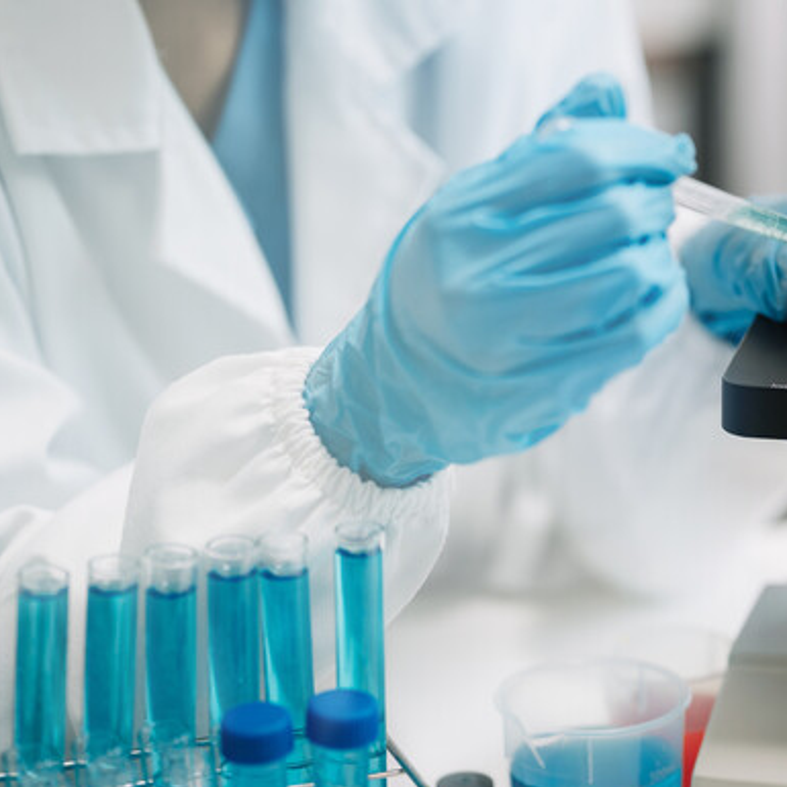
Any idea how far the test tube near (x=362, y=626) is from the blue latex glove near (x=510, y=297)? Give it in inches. ~4.1 in
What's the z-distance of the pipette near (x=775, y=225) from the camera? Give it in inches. ~27.7 in
